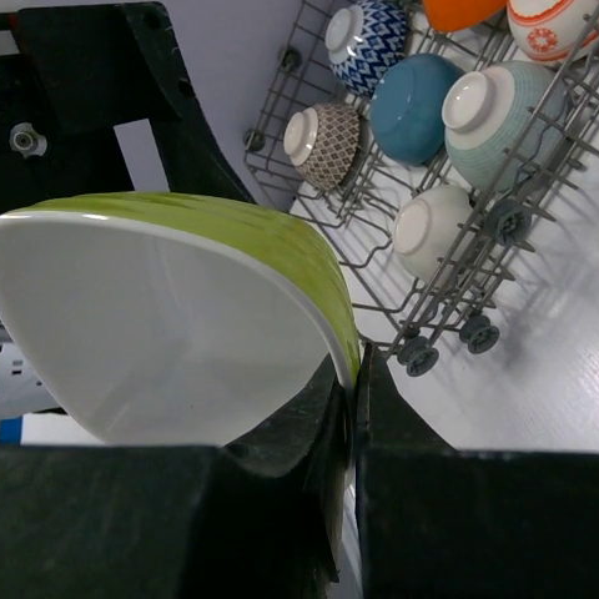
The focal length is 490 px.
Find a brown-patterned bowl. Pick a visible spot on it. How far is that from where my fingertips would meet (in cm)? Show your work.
Where the fingertips would meet: pixel (357, 358), depth ≈ 14.9 cm
Brown-patterned bowl: pixel (321, 136), depth ≈ 60.0 cm
Ahead = object depth - fingertip depth = 60.0 - 14.9 = 45.1 cm
Right of the fingertips ≈ -6.0 cm
Down from the fingertips ≈ -21.5 cm
Straight-line distance = √(ahead² + right² + down²) = √(45.1² + (-6.0)² + (-21.5)²) = 50.3 cm
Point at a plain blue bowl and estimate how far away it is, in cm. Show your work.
Location: (407, 124)
Opposite edges: (397, 160), (427, 54)
Span in pixels = √((427 - 397)² + (160 - 54)²) = 110 px
Real span ≈ 10.6 cm
Depth = focal length × real span / span in pixels = 490 × 10.6 / 110 = 47.2 cm
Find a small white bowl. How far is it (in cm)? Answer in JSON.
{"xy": [545, 25], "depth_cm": 36.4}
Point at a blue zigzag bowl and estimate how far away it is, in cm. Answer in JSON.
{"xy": [366, 34], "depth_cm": 56.1}
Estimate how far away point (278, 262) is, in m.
0.11
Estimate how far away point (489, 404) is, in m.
0.42
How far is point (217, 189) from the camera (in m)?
0.22
